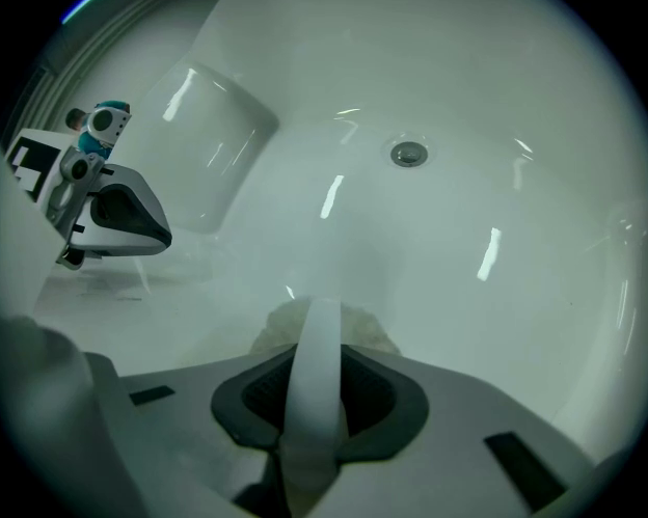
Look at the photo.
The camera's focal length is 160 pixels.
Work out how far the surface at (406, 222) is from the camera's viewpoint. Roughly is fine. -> 20 centimeters
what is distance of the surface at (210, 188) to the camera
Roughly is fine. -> 43 centimeters
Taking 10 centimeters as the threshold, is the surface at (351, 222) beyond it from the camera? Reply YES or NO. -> YES
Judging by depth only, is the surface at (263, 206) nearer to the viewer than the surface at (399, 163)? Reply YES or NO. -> NO
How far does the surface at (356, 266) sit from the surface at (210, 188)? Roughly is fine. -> 53 centimeters
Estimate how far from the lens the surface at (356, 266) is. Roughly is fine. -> 21 centimeters
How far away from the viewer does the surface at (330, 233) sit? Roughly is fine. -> 25 centimeters
